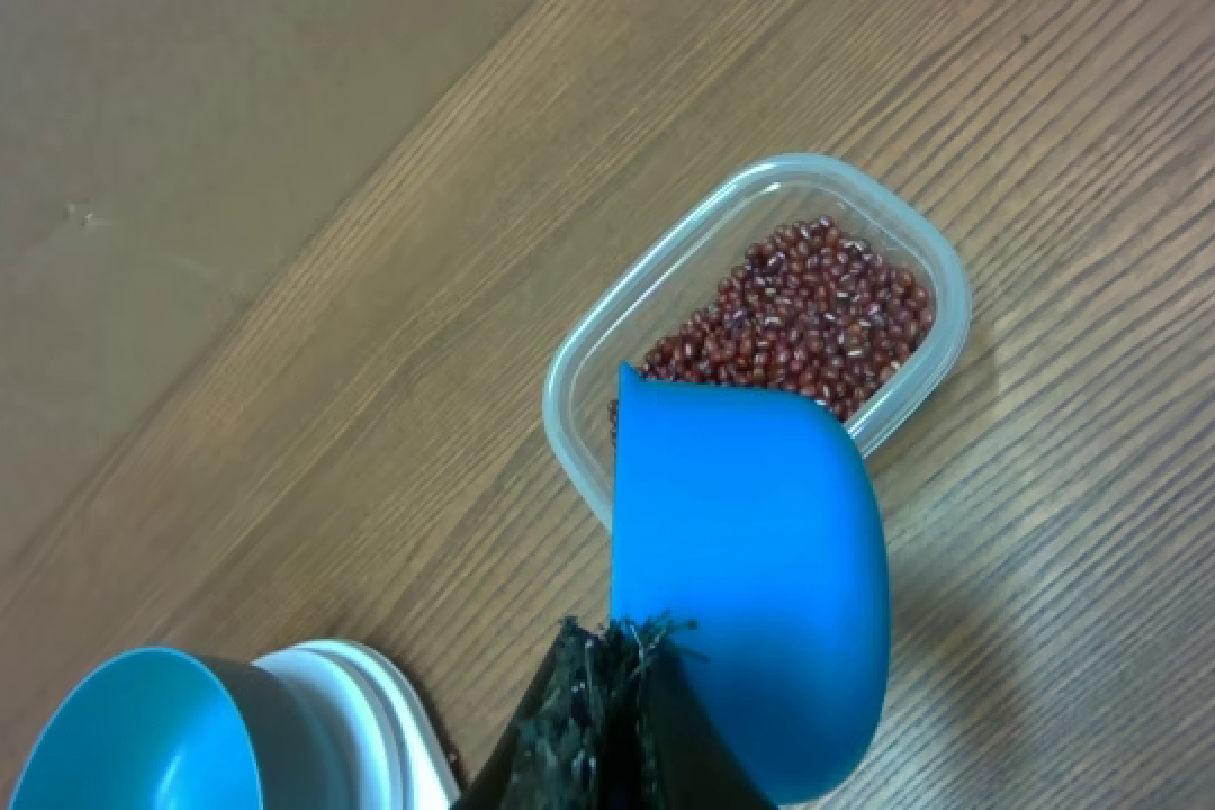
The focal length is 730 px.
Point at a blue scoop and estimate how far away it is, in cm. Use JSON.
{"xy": [745, 507], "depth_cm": 11.5}
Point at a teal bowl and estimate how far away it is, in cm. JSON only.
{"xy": [181, 730], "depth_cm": 35.9}
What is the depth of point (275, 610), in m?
0.433
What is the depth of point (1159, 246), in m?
0.281
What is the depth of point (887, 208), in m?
0.258
